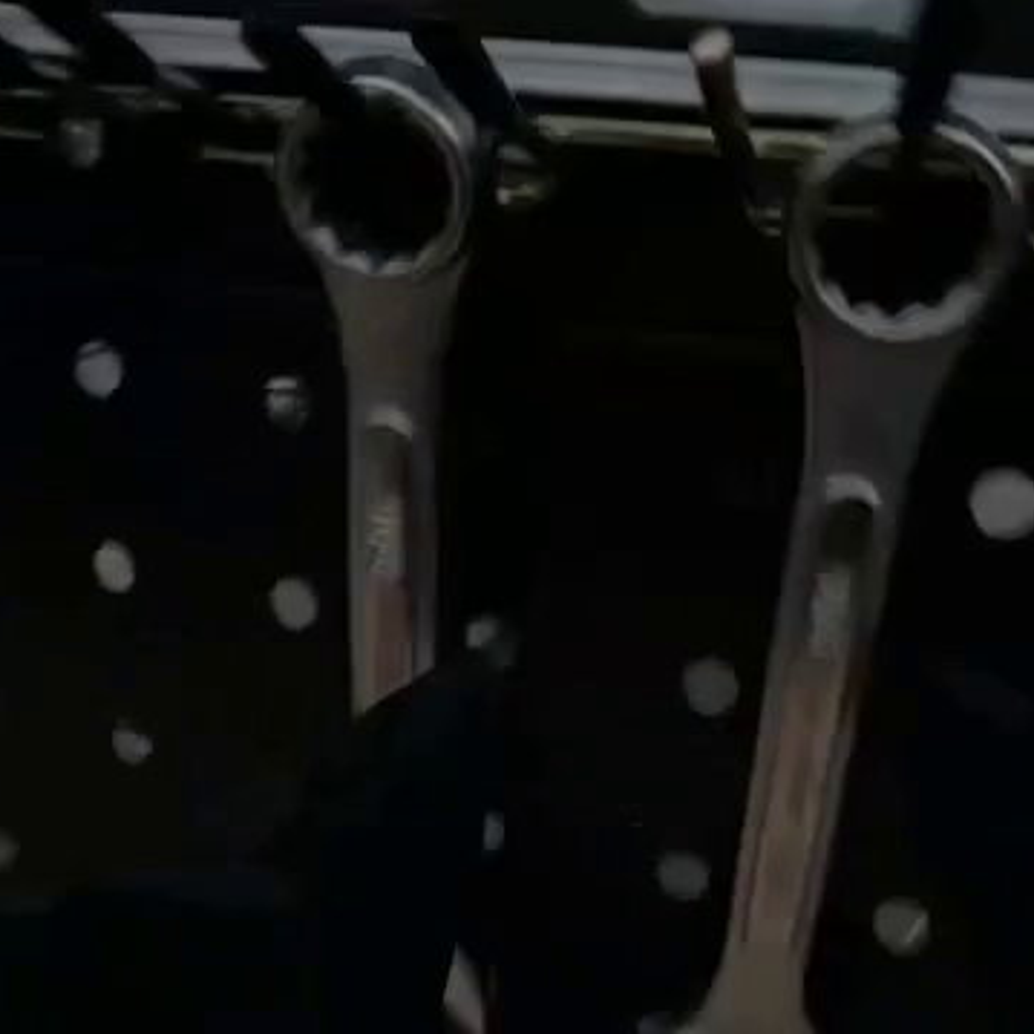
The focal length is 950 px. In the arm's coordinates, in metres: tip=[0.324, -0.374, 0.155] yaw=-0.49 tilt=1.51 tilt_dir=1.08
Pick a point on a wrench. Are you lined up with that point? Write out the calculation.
Wrench: at (879, 355)
Where the gripper would land, going straight down: (694, 680)
Offset right in the picture ≈ 0.016 m
Offset up in the picture ≈ 0.003 m
Picture right, in the arm's axes = (cos(yaw), sin(yaw)) = (cos(-0.49), sin(-0.49)) = (0.882, -0.471)
Picture up, in the arm's axes = (-sin(yaw), cos(yaw)) = (0.471, 0.882)
Move = offset right × picture right + offset up × picture up = 0.016 × (0.882, -0.471) + 0.003 × (0.471, 0.882) = (0.016, -0.005) m
Target = tip + move = (0.324, -0.374) + (0.016, -0.005) = (0.340, -0.379) m
Distance to move = √(0.016² + (-0.005)²) = 0.017 m
Lined up (within 0.02 m)? 0.017 < 0.02, so yes
